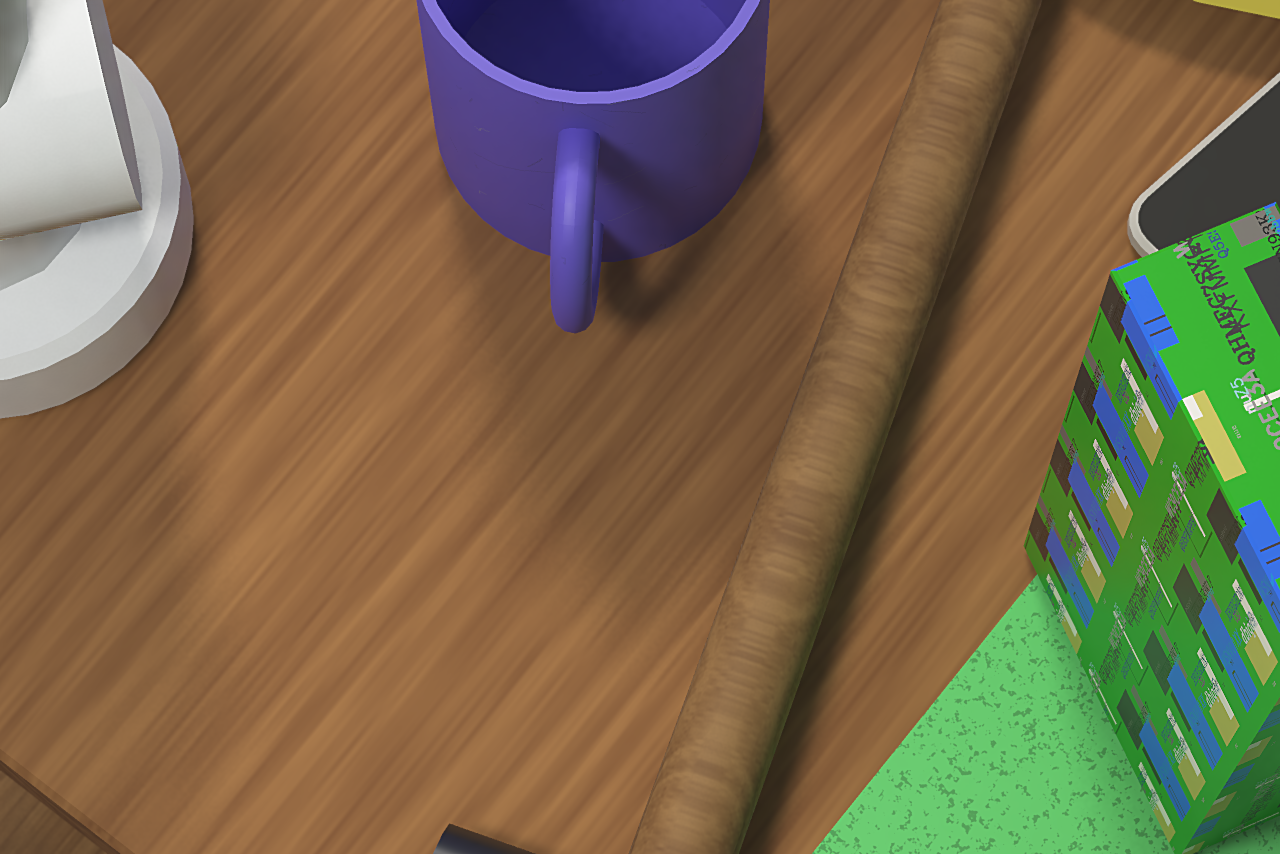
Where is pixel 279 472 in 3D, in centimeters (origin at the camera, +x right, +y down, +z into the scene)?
(-9.1, 1.2, 93.2)

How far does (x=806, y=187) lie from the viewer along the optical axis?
0.957 metres

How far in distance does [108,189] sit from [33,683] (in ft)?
0.454

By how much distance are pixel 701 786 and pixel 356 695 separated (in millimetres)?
94

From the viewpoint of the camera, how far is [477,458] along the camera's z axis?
0.933 m

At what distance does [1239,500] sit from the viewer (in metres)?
0.727

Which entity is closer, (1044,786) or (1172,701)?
(1172,701)

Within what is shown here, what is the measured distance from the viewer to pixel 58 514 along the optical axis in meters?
0.929

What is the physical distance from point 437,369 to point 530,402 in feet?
0.084

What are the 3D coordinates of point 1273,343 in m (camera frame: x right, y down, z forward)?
(0.127, -0.017, 0.737)

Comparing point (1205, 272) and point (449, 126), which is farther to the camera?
point (449, 126)

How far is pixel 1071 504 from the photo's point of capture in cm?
85.6

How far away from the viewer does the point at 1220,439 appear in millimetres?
731

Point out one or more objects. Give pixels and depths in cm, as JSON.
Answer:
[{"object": "mug", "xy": [595, 141], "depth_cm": 86.9}]

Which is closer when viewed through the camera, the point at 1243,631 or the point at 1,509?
the point at 1243,631

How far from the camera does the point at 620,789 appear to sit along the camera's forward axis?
0.905 m

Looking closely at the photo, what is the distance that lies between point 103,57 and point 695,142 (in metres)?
0.146

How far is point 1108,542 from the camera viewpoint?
2.744ft
